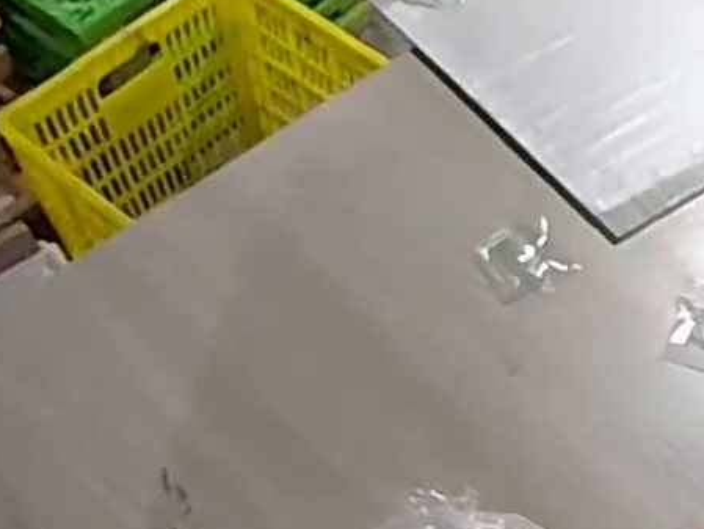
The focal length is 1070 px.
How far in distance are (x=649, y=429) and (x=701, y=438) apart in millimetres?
39

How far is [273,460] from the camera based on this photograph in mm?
827

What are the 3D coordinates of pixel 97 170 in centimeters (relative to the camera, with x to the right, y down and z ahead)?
(-36.6, -13.0, 162.2)

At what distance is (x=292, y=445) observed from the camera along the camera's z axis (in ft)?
2.746

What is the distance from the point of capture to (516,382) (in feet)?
2.815

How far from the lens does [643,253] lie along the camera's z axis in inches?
35.21

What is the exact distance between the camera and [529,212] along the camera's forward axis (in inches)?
36.68

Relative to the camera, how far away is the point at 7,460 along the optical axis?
2.655 ft

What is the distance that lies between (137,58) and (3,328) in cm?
80.1

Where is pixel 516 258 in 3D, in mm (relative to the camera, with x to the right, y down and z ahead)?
(140, -3, 906)

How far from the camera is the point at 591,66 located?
41.02 inches

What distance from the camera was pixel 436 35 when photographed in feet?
3.535

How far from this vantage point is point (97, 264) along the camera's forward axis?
0.921 m

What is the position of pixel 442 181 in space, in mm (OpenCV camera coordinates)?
(82, -71, 959)
